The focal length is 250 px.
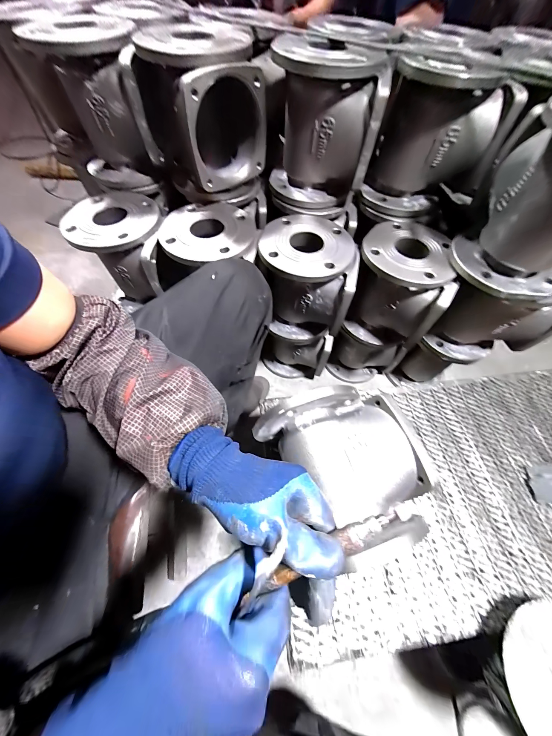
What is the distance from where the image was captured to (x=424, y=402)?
53.3cm

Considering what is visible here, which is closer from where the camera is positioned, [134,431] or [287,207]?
[134,431]

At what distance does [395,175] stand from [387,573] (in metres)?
0.723

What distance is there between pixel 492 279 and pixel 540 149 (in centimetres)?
16.6

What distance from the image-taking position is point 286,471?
0.209 meters

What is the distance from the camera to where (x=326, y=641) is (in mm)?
348

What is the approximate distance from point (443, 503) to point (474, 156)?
61.7 cm

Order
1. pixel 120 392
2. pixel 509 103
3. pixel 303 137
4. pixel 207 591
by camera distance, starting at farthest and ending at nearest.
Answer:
pixel 303 137 > pixel 509 103 > pixel 120 392 > pixel 207 591

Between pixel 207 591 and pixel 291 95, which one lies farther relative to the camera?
pixel 291 95

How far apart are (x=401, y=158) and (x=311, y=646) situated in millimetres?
820

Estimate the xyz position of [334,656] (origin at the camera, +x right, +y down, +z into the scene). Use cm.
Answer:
(7.9, 38.9, 34.1)

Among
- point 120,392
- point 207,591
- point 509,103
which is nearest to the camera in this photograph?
point 207,591

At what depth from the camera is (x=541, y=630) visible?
33.2 centimetres

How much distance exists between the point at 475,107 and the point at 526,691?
804mm

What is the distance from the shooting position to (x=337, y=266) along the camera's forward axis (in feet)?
1.468

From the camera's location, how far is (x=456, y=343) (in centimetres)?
58.5

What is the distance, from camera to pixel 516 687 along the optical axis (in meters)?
0.310

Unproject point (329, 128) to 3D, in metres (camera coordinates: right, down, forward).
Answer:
(0.088, -0.395, 0.418)

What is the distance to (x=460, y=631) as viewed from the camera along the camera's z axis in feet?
1.185

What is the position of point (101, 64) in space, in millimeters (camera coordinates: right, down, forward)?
(-278, -482, 401)

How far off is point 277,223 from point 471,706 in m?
0.975

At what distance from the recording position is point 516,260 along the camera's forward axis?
1.291ft

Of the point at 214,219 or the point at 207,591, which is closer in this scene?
the point at 207,591
